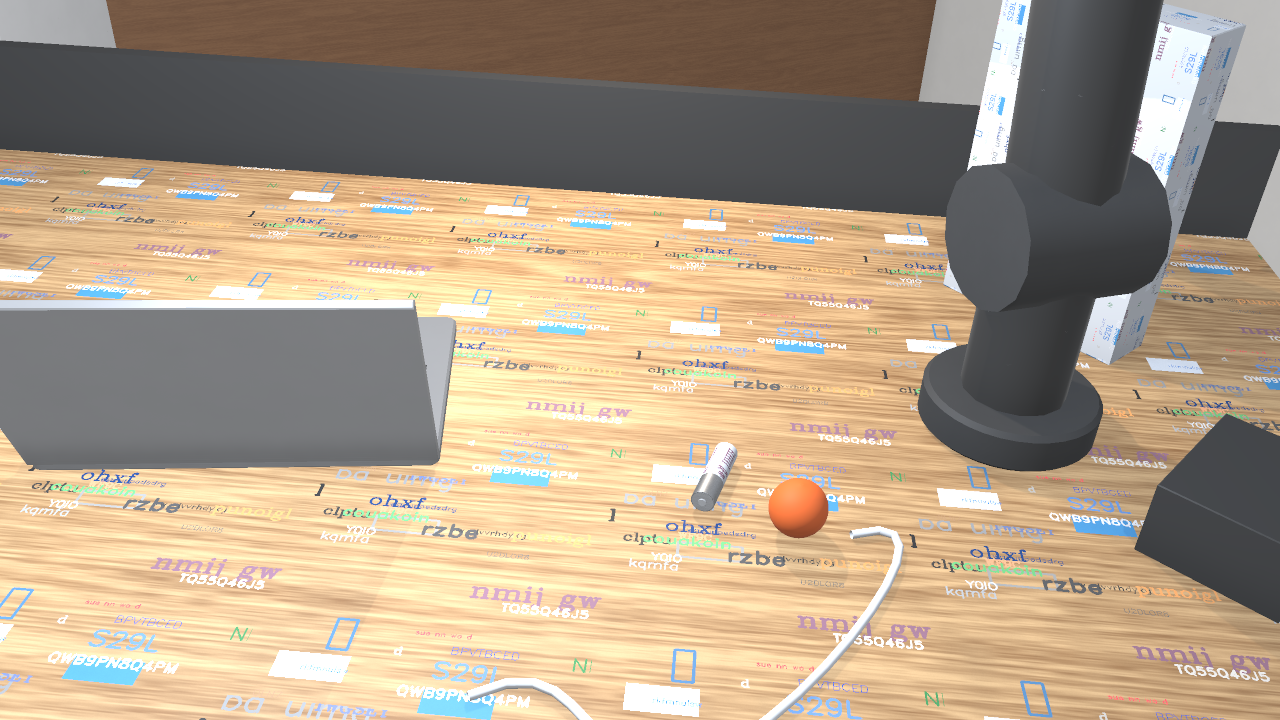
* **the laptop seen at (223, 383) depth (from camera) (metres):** 0.772
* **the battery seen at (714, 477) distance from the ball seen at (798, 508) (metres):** 0.078
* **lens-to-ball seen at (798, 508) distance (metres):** 0.793
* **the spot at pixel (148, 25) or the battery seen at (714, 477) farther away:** spot at pixel (148, 25)
